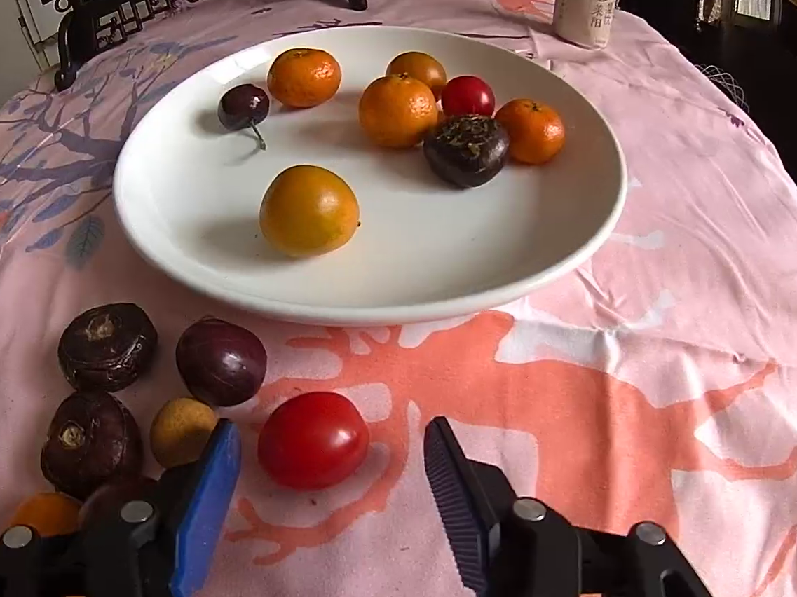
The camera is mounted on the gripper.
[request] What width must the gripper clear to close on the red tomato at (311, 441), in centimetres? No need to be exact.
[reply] Roughly 3 cm.
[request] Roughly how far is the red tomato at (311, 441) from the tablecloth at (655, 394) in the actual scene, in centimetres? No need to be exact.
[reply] Roughly 13 cm.
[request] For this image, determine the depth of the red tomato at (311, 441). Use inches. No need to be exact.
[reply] Roughly 5 in.
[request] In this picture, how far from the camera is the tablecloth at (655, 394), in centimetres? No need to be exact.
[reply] Roughly 13 cm.
